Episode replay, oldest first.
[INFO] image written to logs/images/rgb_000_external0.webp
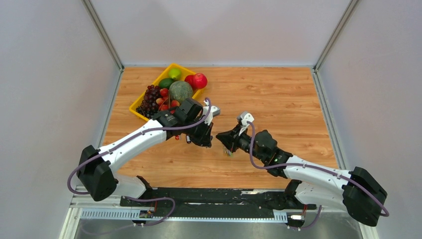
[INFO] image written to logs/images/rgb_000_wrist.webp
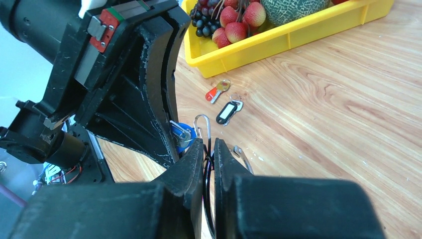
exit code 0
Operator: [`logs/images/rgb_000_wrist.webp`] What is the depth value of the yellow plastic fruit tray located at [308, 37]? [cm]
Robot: 38.3 centimeters
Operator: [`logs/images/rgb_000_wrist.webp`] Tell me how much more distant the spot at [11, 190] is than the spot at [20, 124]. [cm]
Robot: 14.2 centimeters
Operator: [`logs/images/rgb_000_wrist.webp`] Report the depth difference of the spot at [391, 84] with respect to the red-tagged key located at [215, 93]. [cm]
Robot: -10.5 centimeters
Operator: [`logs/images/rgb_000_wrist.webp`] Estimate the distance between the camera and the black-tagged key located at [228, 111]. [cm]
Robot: 37.4 centimeters
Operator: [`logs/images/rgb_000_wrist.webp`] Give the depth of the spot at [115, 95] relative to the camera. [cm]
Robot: 14.4 centimeters
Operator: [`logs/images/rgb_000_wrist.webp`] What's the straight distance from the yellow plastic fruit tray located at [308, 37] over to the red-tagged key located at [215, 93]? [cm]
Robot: 19.6 centimeters
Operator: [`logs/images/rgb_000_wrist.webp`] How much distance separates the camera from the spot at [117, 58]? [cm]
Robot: 10.8 centimeters
